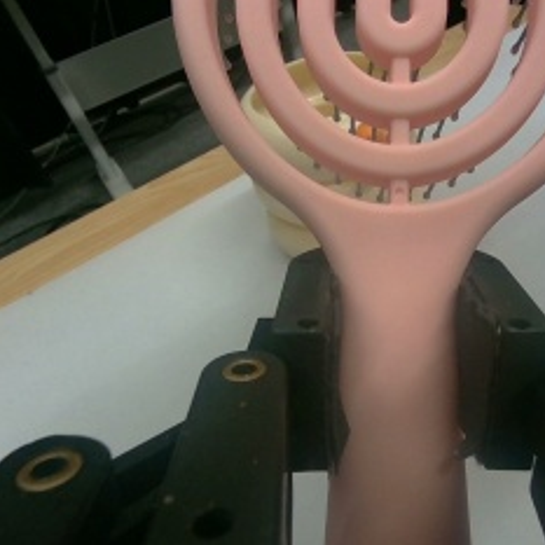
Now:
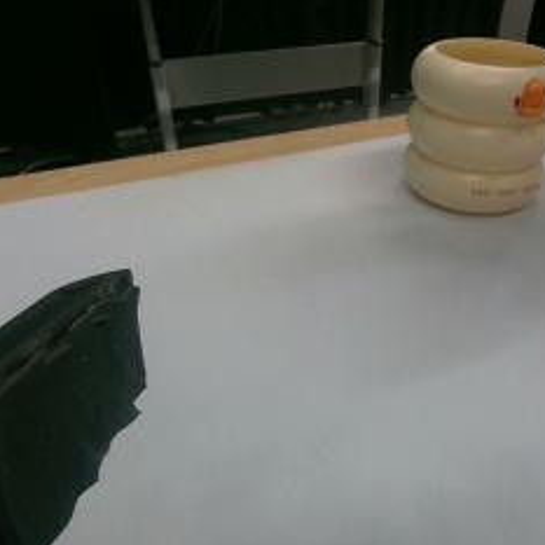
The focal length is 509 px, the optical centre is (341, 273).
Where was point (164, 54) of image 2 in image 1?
[56, 57]
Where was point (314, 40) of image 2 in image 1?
out of view
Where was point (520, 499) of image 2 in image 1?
out of view
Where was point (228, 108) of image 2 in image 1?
[149, 88]
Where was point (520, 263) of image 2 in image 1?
hidden
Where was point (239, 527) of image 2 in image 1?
out of view
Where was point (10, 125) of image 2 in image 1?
out of view
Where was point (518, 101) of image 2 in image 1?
hidden
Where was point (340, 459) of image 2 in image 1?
out of view
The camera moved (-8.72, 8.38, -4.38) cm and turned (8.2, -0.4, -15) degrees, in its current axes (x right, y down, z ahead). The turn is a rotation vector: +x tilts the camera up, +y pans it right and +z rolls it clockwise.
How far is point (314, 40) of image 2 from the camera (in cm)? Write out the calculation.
In image 1: out of view, so can't triangulate
Depth ≈ 191.8 cm
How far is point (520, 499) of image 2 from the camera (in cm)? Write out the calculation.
In image 1: out of view, so can't triangulate
Depth ≈ 18.5 cm
